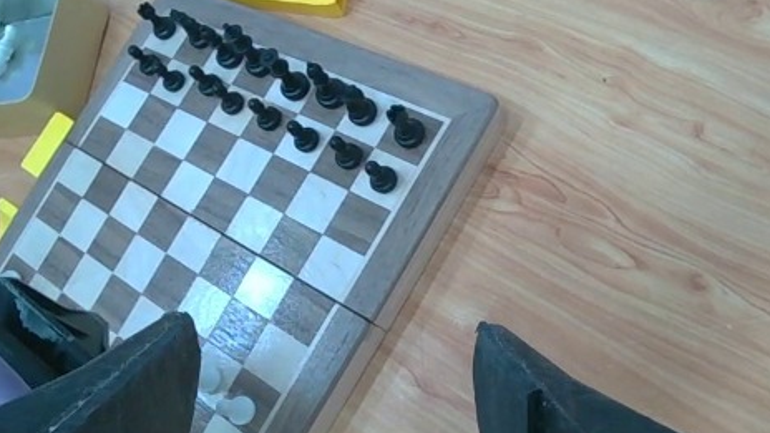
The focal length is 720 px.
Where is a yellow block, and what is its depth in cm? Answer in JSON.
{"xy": [58, 128], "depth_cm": 53.0}
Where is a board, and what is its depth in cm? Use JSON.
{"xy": [185, 218], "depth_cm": 45.5}
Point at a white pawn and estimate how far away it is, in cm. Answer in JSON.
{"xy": [4, 45], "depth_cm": 61.3}
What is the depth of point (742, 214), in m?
0.354
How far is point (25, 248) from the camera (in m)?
0.502
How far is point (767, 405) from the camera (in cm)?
32.5
